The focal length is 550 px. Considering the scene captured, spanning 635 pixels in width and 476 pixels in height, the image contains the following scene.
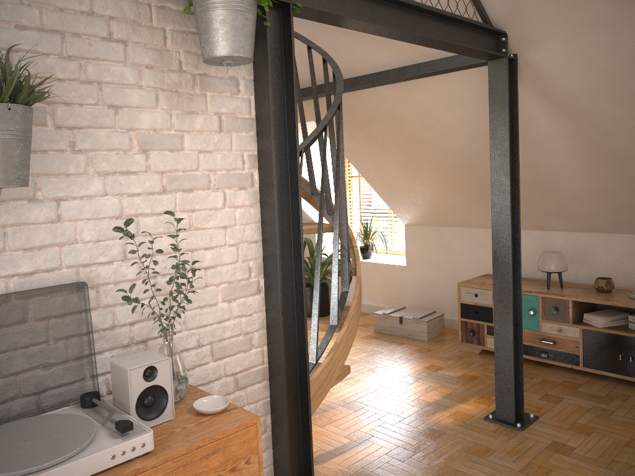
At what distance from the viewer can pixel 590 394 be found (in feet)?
13.1

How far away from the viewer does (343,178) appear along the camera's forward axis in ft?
10.2

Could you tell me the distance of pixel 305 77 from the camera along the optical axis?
184 inches

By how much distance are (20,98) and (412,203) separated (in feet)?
15.4

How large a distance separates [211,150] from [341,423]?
2414 millimetres

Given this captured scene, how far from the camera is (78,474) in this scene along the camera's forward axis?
130 centimetres

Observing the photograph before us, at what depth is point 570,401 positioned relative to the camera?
3882 mm

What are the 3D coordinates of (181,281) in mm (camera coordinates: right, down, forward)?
(-484, 236, 1952)

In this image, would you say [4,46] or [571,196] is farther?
[571,196]

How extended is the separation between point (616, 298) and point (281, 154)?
3282 millimetres

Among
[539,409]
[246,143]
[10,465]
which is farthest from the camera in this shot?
[539,409]

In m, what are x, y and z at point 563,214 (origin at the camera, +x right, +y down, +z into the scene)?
(2.11, 0.00, 4.70)

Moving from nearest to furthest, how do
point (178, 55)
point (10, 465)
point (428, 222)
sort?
point (10, 465) < point (178, 55) < point (428, 222)

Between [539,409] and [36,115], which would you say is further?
[539,409]

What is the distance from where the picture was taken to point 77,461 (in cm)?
130

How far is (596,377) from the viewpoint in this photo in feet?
14.1

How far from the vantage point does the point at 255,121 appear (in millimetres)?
2171

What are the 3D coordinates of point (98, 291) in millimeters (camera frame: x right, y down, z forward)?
(-696, 245, 1751)

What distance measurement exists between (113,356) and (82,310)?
0.20m

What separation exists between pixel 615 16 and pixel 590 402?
2.57 metres

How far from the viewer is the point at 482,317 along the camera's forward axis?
490 centimetres

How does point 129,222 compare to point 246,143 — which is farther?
point 246,143

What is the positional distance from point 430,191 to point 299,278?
334cm
